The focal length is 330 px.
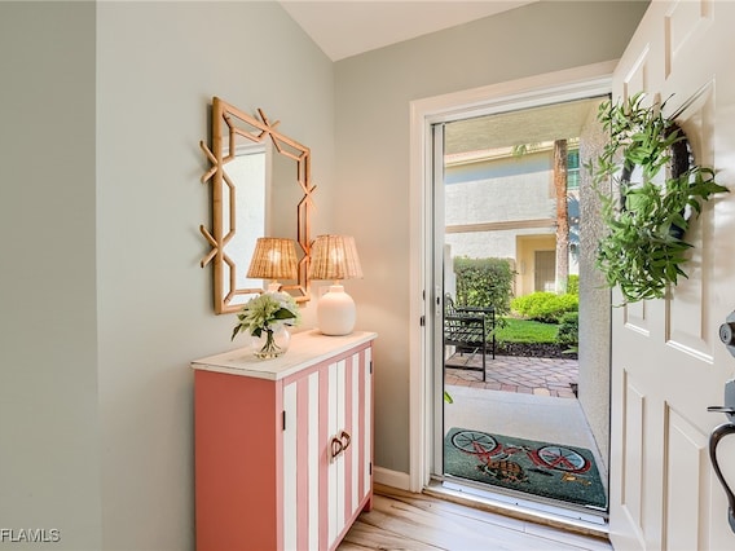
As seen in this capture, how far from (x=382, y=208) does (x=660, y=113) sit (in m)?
1.26

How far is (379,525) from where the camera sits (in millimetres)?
1570

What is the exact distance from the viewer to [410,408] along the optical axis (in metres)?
1.85

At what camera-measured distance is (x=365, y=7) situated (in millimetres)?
1644

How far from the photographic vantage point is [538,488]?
175cm

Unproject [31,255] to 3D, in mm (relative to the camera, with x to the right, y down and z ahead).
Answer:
(-1050, -63, 1093)

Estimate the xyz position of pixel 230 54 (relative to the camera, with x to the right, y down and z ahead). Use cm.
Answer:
(-57, -93, 141)

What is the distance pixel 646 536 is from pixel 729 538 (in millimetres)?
553

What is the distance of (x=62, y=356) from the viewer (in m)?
1.05

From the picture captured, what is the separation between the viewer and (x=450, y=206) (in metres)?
2.06

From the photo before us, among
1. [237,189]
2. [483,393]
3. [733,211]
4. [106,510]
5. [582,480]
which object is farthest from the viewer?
[483,393]

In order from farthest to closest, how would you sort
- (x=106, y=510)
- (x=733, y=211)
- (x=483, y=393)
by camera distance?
1. (x=483, y=393)
2. (x=106, y=510)
3. (x=733, y=211)

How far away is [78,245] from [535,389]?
2.67 metres

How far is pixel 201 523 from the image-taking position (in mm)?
1221

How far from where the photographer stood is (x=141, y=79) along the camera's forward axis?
3.62ft

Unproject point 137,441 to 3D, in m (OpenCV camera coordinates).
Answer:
(-0.73, 0.53, 1.10)

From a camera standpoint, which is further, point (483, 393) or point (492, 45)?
point (483, 393)

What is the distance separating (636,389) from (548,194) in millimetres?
1237

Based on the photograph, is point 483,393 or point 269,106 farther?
point 483,393

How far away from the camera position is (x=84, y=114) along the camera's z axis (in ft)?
3.31

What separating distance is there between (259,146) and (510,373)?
2161mm

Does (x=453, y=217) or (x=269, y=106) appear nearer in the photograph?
(x=269, y=106)

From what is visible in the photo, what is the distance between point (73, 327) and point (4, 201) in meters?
0.51
